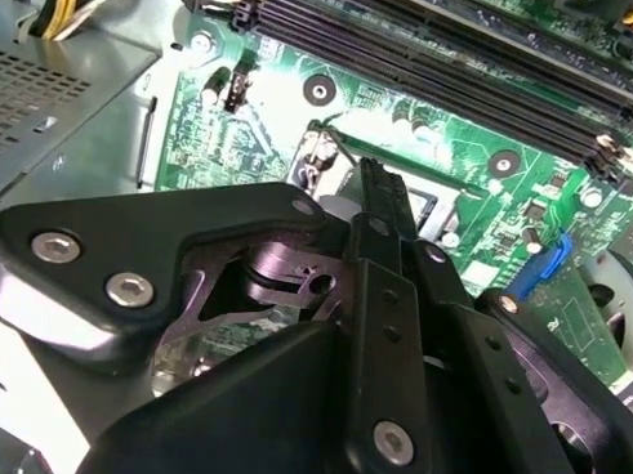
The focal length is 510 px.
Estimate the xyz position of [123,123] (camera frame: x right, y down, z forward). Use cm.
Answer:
(-6.6, -3.9, 17.7)

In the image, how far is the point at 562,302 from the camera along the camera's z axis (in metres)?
0.19

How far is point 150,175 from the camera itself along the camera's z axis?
0.22 m

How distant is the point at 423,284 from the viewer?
0.12 meters

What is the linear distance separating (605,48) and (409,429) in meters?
0.15

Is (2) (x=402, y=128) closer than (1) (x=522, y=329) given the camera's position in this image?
No

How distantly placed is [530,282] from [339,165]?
0.09m

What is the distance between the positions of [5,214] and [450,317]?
79mm

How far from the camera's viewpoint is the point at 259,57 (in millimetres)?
177

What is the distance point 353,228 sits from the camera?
0.12 meters

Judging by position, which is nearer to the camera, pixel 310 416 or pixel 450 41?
pixel 310 416

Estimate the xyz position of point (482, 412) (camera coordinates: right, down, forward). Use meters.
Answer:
(0.027, 0.028, 0.081)

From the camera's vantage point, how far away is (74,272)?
7.2 cm

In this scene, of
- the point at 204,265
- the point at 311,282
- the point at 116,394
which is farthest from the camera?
the point at 311,282

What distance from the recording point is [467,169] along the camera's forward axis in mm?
194

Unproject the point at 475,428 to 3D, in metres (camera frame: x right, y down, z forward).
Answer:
(0.026, 0.031, 0.081)

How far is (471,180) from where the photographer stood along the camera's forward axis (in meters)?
0.20

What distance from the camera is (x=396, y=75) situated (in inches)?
6.70

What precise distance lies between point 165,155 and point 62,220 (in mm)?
129

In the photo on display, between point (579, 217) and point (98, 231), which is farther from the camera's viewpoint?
point (579, 217)

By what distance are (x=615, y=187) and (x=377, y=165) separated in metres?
0.09

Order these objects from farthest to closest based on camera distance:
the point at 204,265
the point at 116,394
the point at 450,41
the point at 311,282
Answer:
the point at 450,41, the point at 311,282, the point at 204,265, the point at 116,394

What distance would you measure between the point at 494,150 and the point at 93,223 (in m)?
0.15
